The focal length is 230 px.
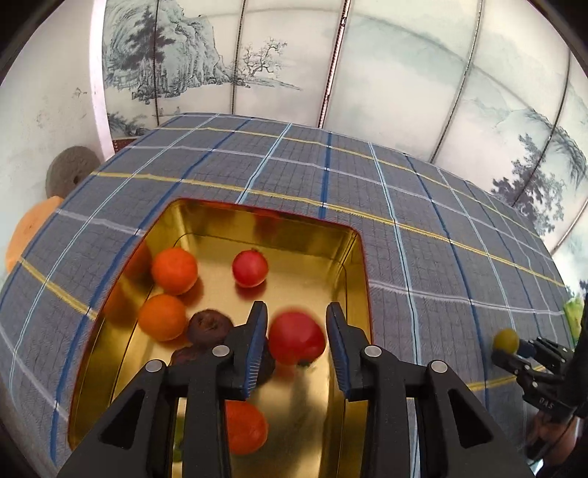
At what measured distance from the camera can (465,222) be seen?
13.60 inches

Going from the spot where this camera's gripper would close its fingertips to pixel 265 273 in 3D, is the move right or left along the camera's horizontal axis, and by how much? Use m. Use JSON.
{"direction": "left", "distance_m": 0.024}

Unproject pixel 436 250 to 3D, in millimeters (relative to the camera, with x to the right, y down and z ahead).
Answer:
(198, 3, 270)

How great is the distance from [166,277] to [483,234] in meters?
0.51

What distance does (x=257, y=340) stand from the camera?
0.09 metres

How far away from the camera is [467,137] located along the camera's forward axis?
63.9cm

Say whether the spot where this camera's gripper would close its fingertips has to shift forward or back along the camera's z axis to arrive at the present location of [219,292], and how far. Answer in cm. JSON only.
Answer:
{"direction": "forward", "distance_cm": 5.7}

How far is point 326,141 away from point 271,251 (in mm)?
347

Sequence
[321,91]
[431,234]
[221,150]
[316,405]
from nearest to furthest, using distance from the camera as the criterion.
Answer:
[316,405]
[431,234]
[221,150]
[321,91]

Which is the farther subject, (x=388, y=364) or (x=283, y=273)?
(x=283, y=273)

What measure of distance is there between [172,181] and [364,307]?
0.30 metres

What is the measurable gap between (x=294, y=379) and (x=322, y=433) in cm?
4.9

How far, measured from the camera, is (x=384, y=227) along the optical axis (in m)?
0.28

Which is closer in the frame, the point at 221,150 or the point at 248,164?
the point at 248,164

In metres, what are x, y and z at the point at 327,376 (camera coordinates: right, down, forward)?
(0.025, 0.098, 0.153)

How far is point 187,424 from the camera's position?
1.57 inches

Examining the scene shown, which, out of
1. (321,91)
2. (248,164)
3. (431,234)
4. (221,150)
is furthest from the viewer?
(321,91)

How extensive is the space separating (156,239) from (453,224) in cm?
43.2

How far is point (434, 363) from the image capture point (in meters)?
0.06

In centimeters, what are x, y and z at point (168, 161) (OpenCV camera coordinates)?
(-21.6, -15.0, 32.4)

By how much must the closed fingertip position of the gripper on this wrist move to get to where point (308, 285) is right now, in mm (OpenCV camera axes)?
(13, -1, 76)

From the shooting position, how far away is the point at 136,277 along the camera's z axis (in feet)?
0.48

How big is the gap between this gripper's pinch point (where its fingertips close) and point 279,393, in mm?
72

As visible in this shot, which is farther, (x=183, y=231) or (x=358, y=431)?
(x=183, y=231)

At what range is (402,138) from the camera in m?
0.76

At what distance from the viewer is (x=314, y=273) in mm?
216

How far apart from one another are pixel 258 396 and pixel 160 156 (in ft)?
1.33
